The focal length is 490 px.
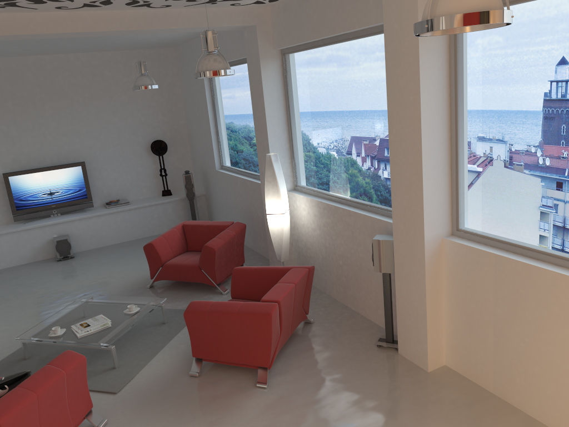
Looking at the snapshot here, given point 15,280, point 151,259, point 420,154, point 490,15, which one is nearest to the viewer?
point 490,15

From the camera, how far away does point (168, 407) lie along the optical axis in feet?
13.9

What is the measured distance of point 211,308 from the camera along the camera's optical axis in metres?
4.48

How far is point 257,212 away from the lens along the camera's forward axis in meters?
7.64

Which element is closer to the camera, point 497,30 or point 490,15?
point 490,15

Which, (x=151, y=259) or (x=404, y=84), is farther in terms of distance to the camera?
(x=151, y=259)

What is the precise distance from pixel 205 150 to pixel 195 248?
2.74 metres

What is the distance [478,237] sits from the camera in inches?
154

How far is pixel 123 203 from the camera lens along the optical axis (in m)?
9.43

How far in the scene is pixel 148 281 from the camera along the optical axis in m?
7.20

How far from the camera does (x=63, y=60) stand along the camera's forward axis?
887 centimetres

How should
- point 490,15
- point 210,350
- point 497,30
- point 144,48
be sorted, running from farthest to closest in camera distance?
point 144,48, point 210,350, point 497,30, point 490,15

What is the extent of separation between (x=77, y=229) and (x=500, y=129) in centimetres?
761

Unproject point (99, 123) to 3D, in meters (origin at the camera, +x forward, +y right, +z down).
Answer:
(9.34, -3.50, -1.71)

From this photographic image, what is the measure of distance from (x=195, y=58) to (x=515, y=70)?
6.53 metres

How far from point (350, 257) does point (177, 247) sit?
275cm

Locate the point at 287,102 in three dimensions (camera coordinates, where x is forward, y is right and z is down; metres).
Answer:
(6.28, 0.04, -1.42)

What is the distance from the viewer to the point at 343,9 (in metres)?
4.70

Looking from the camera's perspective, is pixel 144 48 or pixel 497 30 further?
pixel 144 48

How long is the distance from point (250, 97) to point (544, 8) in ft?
15.7

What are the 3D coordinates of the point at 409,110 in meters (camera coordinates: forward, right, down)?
(3.89, 0.99, -0.81)

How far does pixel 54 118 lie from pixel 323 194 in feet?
18.9

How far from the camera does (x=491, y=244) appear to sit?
3.82 m
